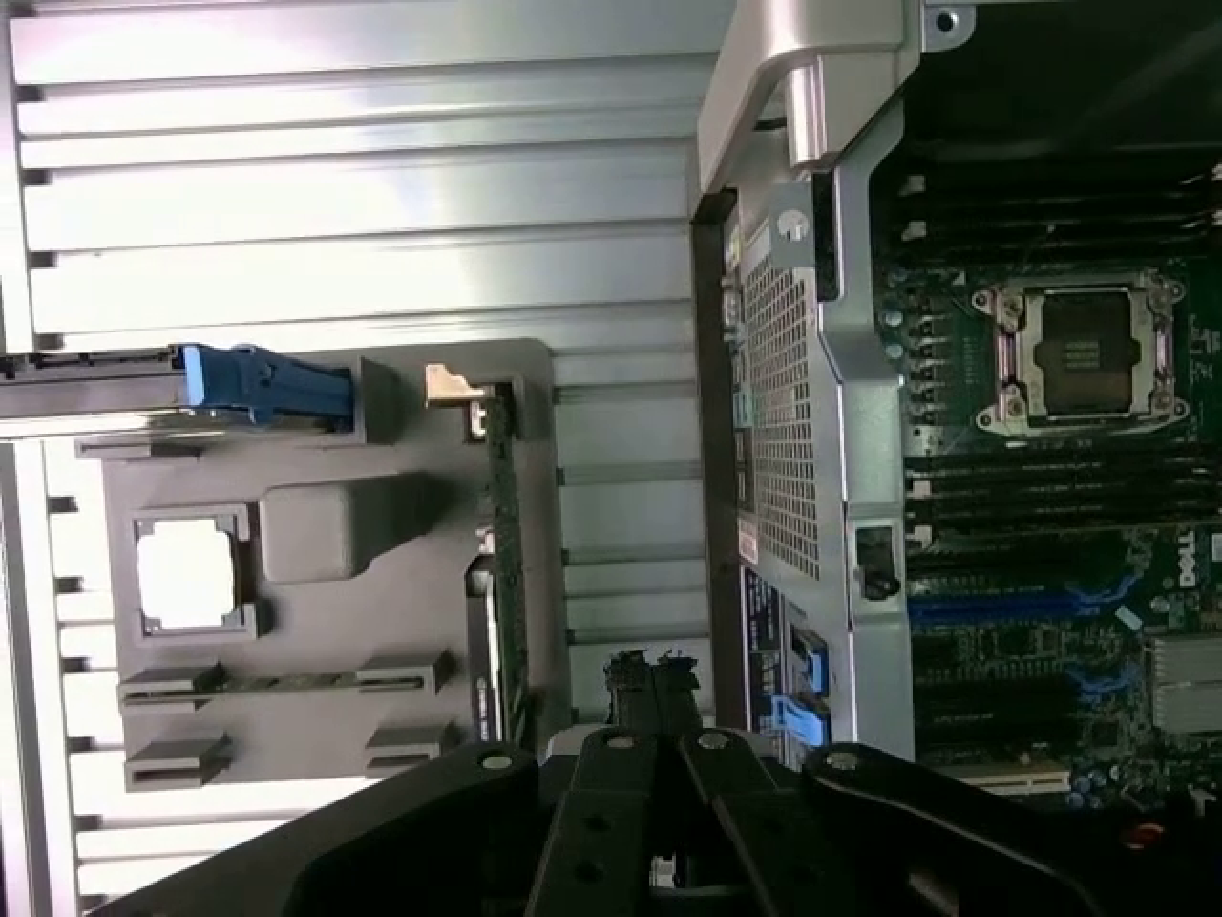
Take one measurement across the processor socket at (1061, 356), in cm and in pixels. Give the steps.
Physical size ≈ 8.4 cm
Endpoints: (996, 359), (1172, 351)
Apparent size = √((1172 − 996)² + (359 − 351)²) = 176 px
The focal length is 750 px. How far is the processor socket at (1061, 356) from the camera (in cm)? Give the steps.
Distance from the camera = focal length × physical size / apparent size = 750 × 8.4 / 176 = 35.8 cm
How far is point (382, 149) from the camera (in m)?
0.364
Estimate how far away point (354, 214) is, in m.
0.365
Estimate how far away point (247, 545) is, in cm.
35.8
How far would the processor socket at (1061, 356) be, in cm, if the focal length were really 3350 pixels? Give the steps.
Distance from the camera = focal length × physical size / apparent size = 3350 × 8.4 / 176 = 159.9 cm
